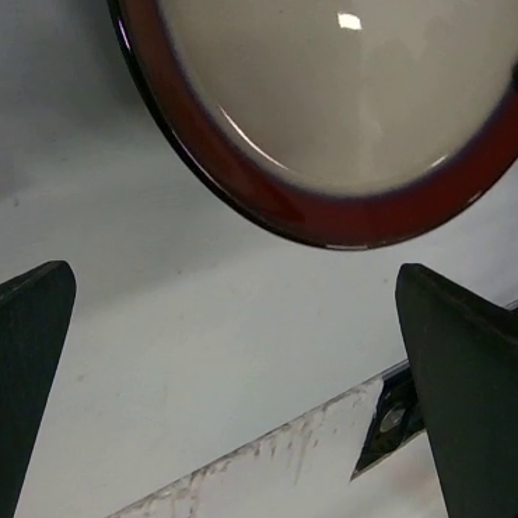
**Measured only along the gripper's pointing direction, how far away from the fingertips is the plate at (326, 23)? Report lengths in meters. Return JSON.**
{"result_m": 0.085}

**which way to nudge the arm for the plate, left or right
Return JSON.**
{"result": "right"}

